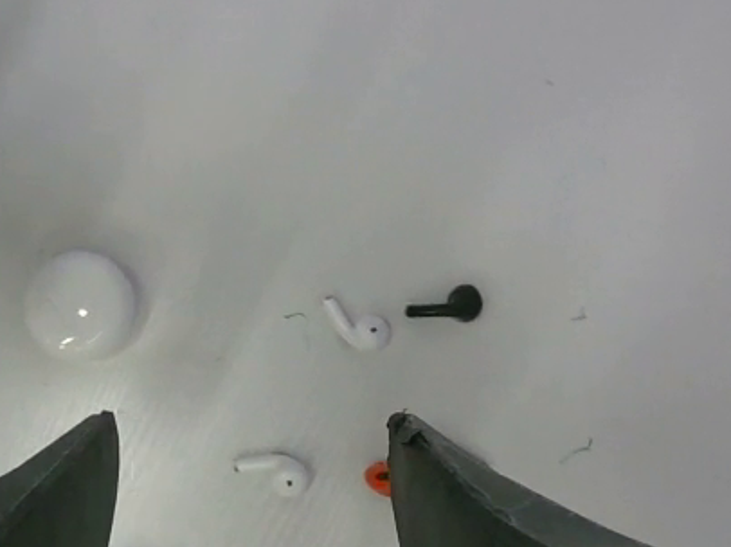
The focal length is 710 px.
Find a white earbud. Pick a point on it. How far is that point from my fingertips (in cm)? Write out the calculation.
Where the fingertips would meet: pixel (252, 427), depth ≈ 14.9 cm
White earbud: pixel (371, 331), depth ≈ 30.4 cm
Forward = object depth - fingertip depth = 30.4 - 14.9 = 15.5 cm
Right of the fingertips ≈ 5.0 cm
Down from the fingertips ≈ -2.4 cm
Straight-line distance = √(forward² + right² + down²) = √(15.5² + 5.0² + (-2.4)²) = 16.5 cm
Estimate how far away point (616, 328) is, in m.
0.304
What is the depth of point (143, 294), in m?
0.324
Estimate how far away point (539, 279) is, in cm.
30.8
